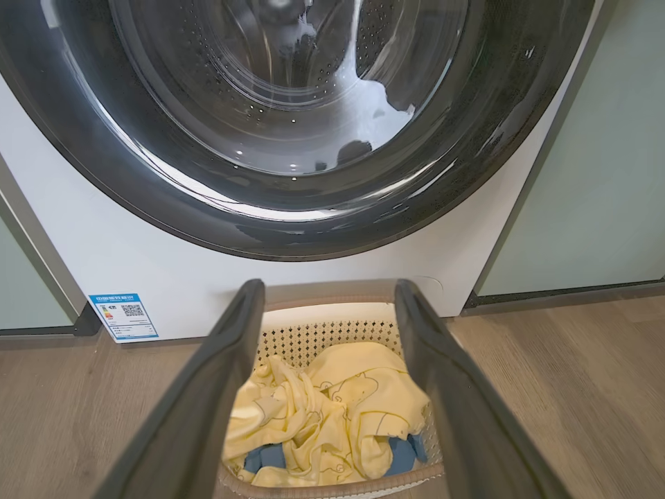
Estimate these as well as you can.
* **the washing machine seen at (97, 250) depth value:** 16 inches
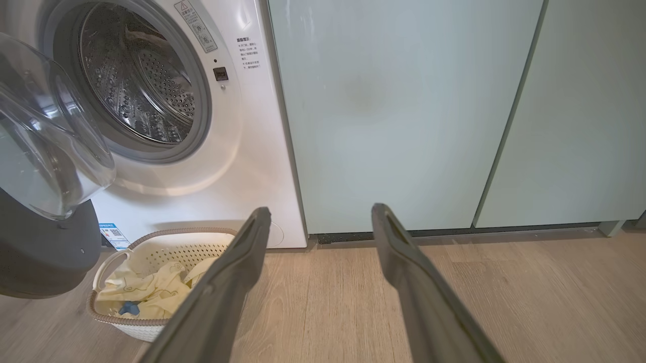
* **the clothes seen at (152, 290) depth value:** 20 inches
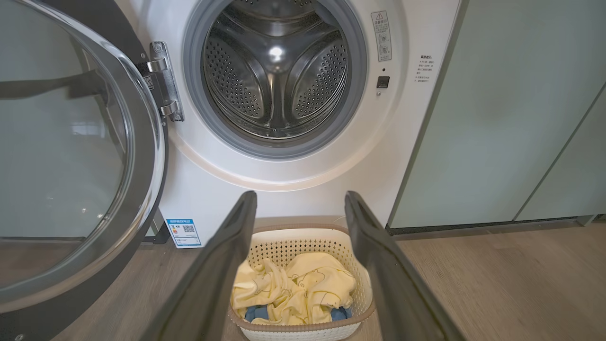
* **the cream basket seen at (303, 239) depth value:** 23 inches
